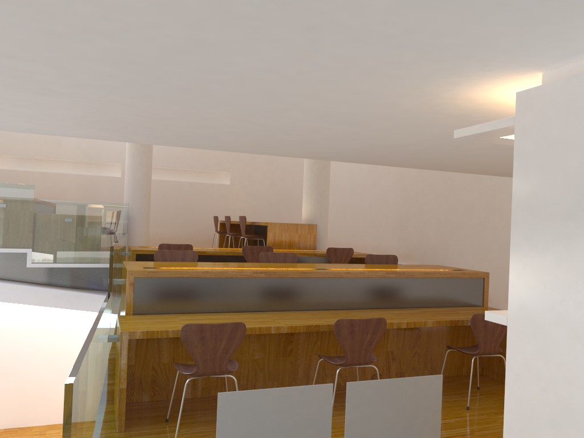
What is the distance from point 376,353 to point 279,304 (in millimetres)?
950

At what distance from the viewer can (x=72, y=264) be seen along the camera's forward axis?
625cm

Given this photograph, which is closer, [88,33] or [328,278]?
[88,33]

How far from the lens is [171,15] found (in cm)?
64

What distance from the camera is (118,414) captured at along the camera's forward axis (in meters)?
3.02

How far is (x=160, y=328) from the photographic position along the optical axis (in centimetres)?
316

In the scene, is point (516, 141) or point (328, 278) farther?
point (328, 278)

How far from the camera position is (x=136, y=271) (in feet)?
11.7

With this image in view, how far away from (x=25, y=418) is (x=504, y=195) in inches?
360

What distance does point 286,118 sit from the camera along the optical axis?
1.24 metres

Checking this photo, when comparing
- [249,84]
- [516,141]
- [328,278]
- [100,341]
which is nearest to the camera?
[516,141]

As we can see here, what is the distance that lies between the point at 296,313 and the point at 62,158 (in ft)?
24.5

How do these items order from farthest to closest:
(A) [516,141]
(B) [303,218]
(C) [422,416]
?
(B) [303,218] > (C) [422,416] > (A) [516,141]

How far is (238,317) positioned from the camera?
3598 millimetres

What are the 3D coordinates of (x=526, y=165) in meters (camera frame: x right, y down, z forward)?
(0.37, -0.08, 0.80)

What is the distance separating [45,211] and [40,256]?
54 cm

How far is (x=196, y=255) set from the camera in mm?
4591

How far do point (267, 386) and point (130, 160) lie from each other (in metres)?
5.53

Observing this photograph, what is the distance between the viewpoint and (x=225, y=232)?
962 cm

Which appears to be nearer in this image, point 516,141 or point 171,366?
point 516,141

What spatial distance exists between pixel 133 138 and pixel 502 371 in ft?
12.7

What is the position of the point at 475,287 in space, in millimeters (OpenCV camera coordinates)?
(1682, 623, 4625)

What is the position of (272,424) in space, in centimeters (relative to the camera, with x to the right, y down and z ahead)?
(-7, 77, 190)
